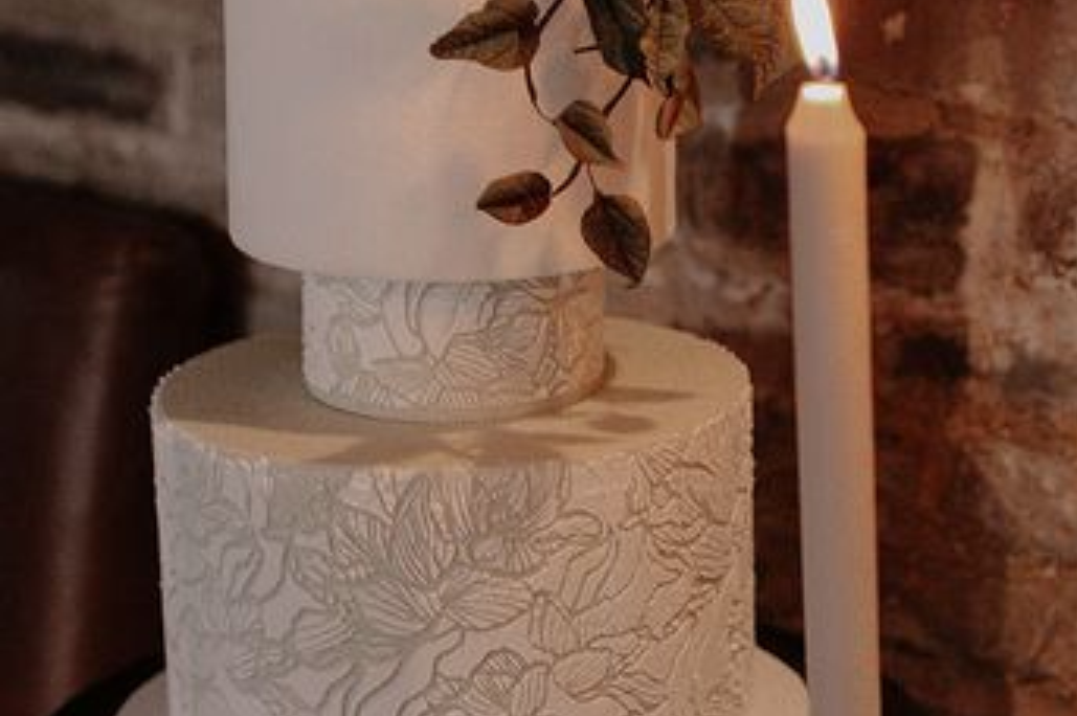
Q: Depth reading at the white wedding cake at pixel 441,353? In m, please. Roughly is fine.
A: 1.6 m, roughly.
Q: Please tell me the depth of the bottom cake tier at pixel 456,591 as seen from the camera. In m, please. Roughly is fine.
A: It's roughly 1.6 m from the lens.
